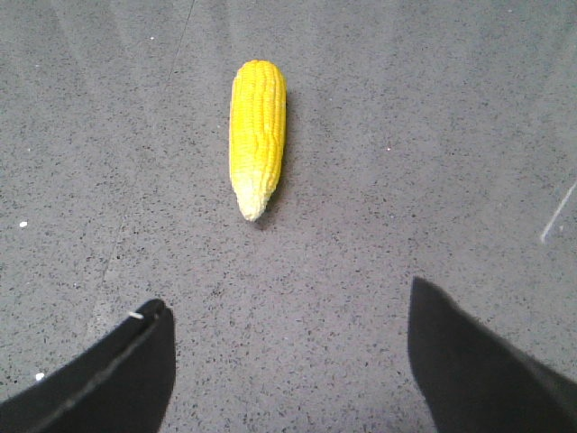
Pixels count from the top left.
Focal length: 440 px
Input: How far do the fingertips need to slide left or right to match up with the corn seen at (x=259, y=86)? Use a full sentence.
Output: The sideways correction needed to align the end effector with the corn seen at (x=259, y=86) is 29mm left.
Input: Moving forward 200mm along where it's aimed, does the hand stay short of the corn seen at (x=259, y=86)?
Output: yes
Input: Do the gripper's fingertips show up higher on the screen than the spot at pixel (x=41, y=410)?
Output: Yes.
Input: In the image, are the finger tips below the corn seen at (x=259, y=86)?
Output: Yes.
